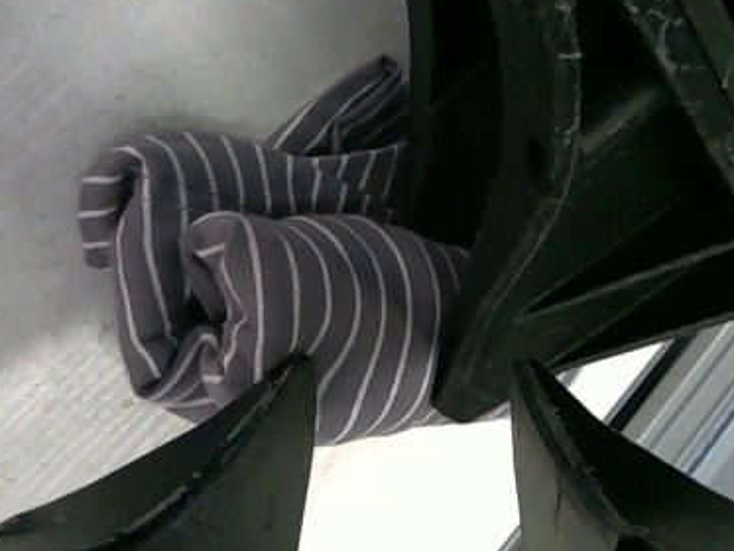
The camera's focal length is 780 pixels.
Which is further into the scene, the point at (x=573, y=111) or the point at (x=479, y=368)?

the point at (x=479, y=368)

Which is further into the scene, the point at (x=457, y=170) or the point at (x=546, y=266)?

the point at (x=457, y=170)

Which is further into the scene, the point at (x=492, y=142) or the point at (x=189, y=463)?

the point at (x=492, y=142)

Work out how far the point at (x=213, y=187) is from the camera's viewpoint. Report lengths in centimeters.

16.2 cm

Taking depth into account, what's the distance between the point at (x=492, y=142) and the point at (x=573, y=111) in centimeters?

6.0 cm

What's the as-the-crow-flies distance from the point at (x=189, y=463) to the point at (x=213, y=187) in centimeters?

8.0 cm

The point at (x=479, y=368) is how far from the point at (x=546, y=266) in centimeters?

3.0 cm

